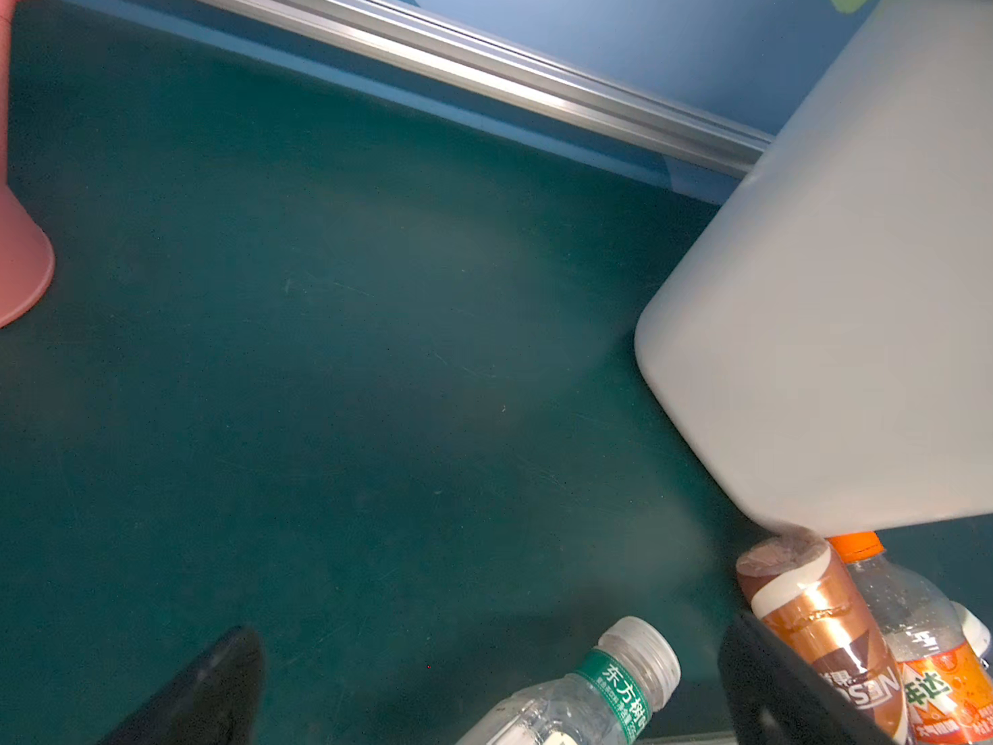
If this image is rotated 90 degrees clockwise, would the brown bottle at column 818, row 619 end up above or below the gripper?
below

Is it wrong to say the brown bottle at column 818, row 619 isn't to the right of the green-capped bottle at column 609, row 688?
yes

